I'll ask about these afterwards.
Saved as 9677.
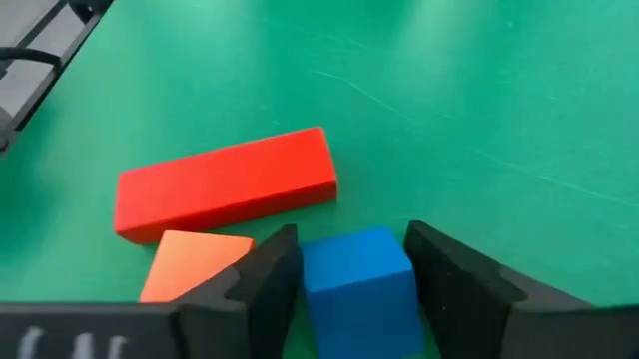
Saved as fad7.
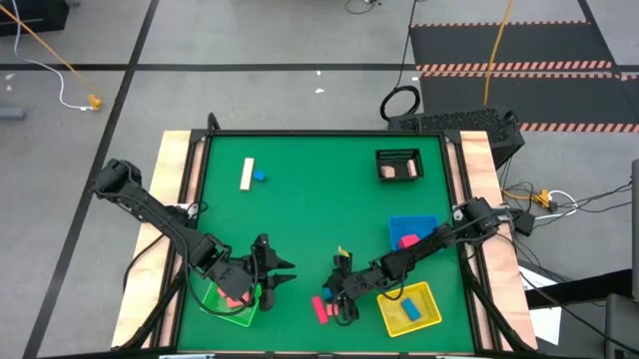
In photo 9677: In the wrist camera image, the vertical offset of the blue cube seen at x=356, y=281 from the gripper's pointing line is 2 mm down.
